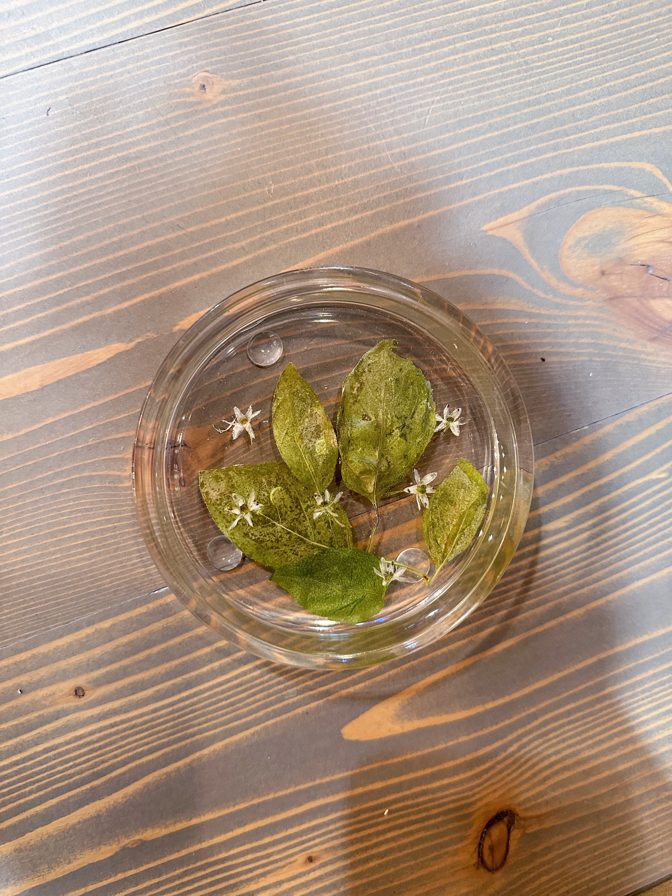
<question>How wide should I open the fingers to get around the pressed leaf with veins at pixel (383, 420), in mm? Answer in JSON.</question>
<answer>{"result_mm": 22}</answer>
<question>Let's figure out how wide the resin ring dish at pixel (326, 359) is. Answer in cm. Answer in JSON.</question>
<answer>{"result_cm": 9.8}</answer>
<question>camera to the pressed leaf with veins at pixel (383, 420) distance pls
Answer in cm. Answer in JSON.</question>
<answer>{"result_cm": 20.7}</answer>
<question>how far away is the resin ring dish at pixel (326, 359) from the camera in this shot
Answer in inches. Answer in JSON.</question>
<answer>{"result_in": 8.7}</answer>
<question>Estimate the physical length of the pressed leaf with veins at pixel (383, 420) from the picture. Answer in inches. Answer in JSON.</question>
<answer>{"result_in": 1.5}</answer>
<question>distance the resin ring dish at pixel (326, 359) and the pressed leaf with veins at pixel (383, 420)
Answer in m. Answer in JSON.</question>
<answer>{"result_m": 0.025}</answer>
